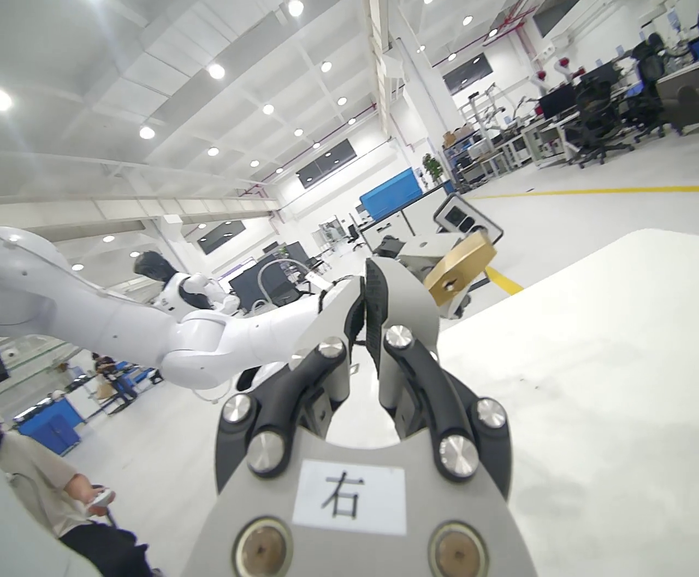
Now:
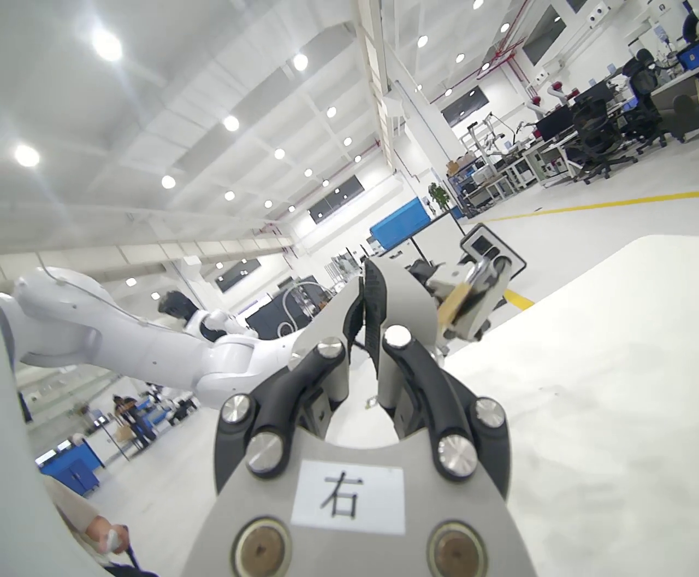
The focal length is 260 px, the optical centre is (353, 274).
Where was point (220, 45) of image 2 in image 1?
out of view
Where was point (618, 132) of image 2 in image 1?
[618, 117]
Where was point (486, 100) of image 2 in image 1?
[490, 70]
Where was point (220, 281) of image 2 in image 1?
[203, 241]
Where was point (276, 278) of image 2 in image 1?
[261, 242]
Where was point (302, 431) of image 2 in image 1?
on the gripper
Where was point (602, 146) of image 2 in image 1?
[601, 130]
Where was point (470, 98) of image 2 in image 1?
[474, 66]
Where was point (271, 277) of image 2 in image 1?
[256, 241]
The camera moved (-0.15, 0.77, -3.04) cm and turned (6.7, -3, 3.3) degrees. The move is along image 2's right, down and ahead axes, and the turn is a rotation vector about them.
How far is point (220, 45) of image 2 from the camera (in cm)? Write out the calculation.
Same point in image 1: out of view, so can't triangulate
Depth ≈ 283.8 cm
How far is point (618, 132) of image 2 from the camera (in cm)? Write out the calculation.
Same point in image 1: (618, 117)
Lens distortion: too large to triangulate
Depth ≈ 311.3 cm
